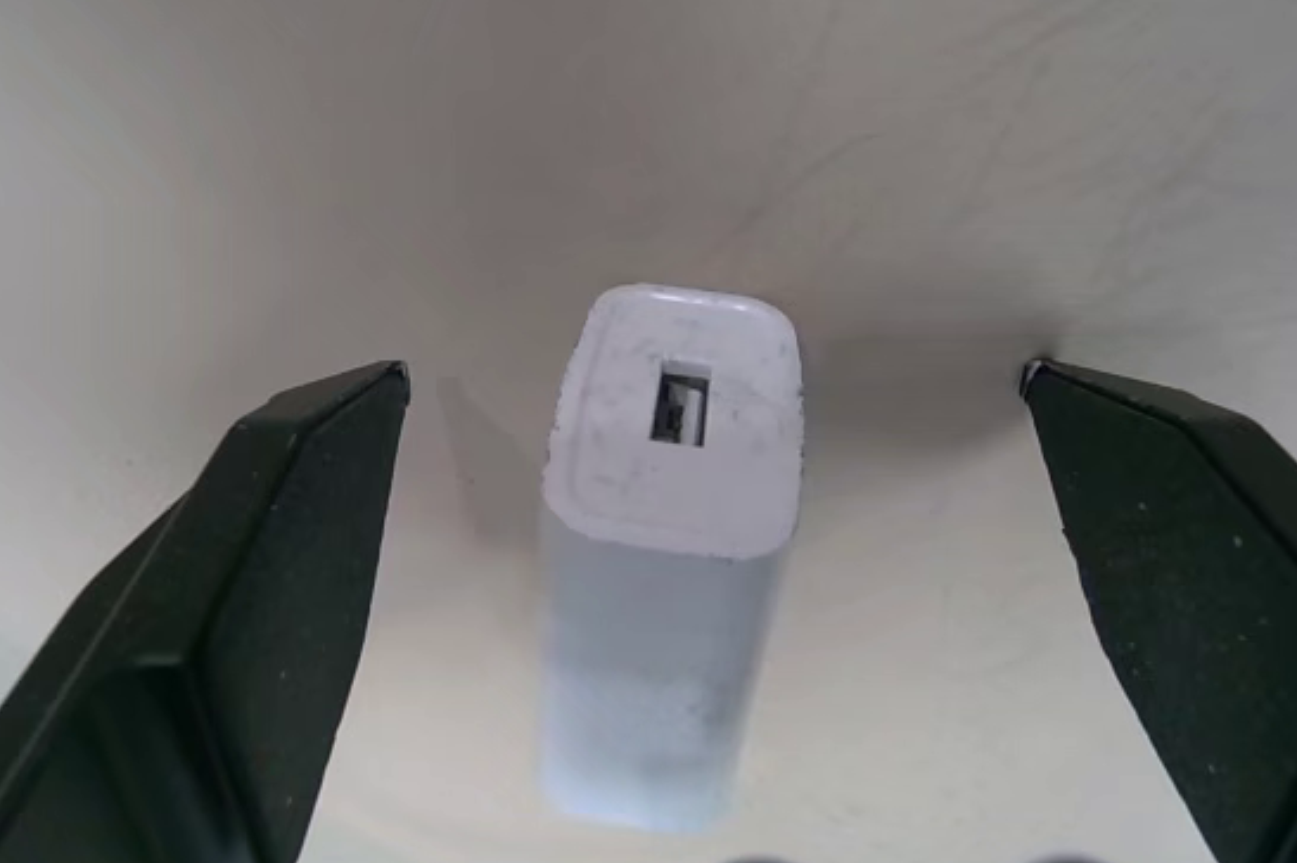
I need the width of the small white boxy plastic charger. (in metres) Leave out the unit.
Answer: 0.020
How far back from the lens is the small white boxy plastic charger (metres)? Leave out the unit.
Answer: 0.082
